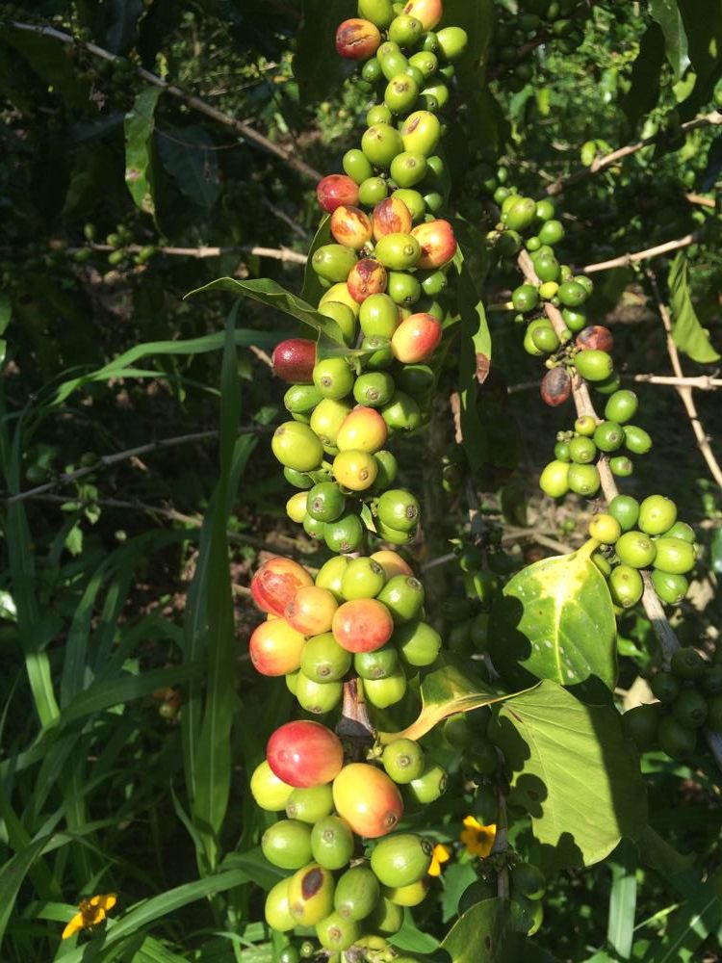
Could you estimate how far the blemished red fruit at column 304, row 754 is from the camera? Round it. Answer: 22 centimetres
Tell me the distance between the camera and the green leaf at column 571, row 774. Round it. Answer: 24 centimetres
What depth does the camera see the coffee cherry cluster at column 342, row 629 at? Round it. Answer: 22 centimetres
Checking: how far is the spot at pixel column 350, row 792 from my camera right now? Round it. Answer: 21 centimetres
